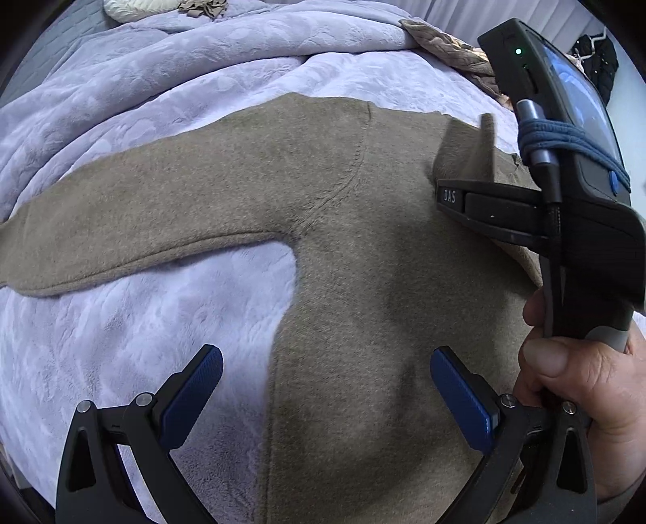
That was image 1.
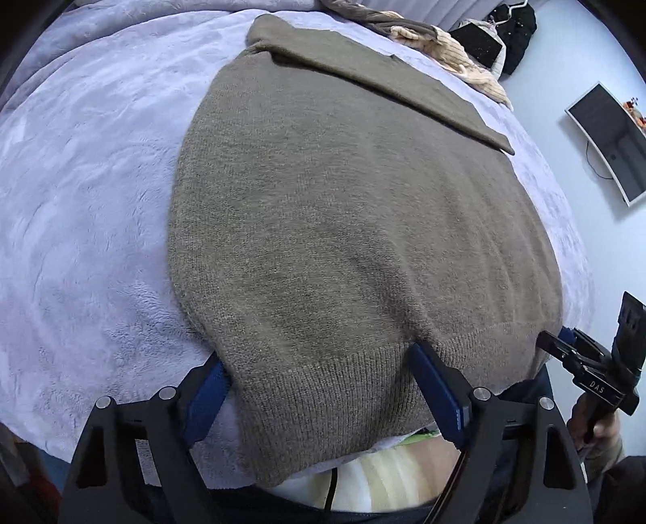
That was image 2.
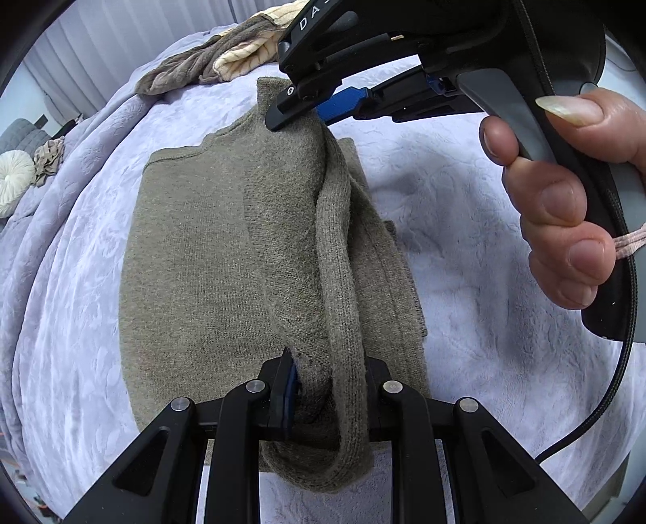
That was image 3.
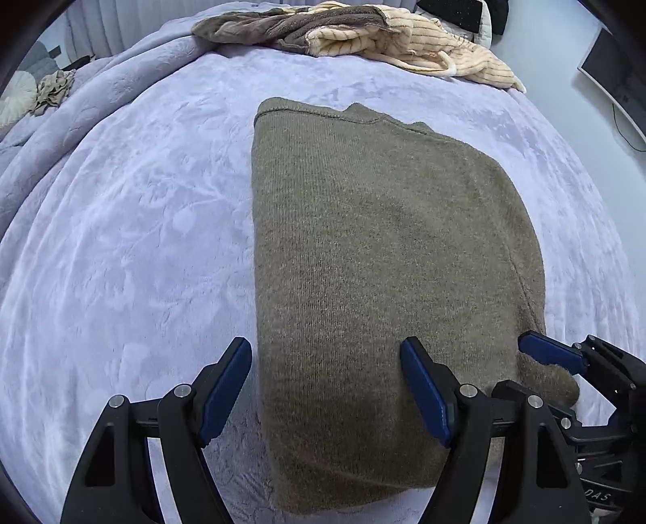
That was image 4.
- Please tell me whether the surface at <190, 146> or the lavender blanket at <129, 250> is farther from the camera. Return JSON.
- {"answer": "surface at <190, 146>"}
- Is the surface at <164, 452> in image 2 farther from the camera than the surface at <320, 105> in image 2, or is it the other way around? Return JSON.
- {"answer": "surface at <320, 105> in image 2"}
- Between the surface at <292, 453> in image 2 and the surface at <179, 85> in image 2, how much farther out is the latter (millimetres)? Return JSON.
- {"answer_mm": 44}
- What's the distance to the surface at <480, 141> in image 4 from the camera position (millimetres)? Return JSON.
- {"answer_mm": 244}
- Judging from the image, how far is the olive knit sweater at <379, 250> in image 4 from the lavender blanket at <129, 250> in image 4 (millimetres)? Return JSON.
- {"answer_mm": 185}
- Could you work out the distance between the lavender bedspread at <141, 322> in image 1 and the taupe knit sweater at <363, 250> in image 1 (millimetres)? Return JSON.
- {"answer_mm": 146}
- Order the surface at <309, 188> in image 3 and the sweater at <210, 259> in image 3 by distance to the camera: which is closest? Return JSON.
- {"answer": "surface at <309, 188> in image 3"}
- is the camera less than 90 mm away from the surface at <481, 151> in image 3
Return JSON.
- {"answer": false}
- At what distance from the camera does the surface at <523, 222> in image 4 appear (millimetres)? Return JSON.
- {"answer_mm": 153}
